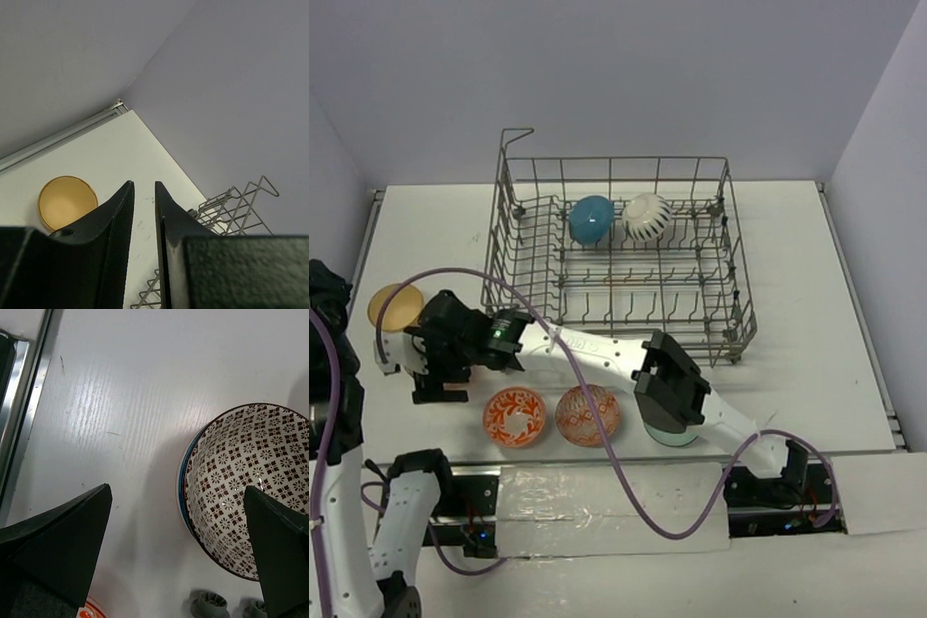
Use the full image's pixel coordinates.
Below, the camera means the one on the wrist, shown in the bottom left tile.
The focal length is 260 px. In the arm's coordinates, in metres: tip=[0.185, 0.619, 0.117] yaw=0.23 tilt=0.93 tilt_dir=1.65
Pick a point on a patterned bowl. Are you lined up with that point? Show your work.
Patterned bowl: pixel (265, 480)
Spot straight below the gripper: (160, 481)
Offset right in the picture ~ 0.086 m
Offset up in the picture ~ 0.002 m
Picture right, in the arm's axes = (cos(yaw), sin(yaw)) = (cos(0.23), sin(0.23)) = (0.974, 0.228)
Picture up, in the arm's axes = (-sin(yaw), cos(yaw)) = (-0.228, 0.974)
Move = offset right * picture right + offset up * picture up = 0.086 * (0.974, 0.228) + 0.002 * (-0.228, 0.974) = (0.083, 0.022) m
Goal = tip + move = (0.185, 0.619) + (0.083, 0.022) = (0.268, 0.641) m
Distance to move = sqrt(0.083**2 + 0.022**2) = 0.086 m
Lined up (within 0.02 m)? 0.086 >= 0.02, so no
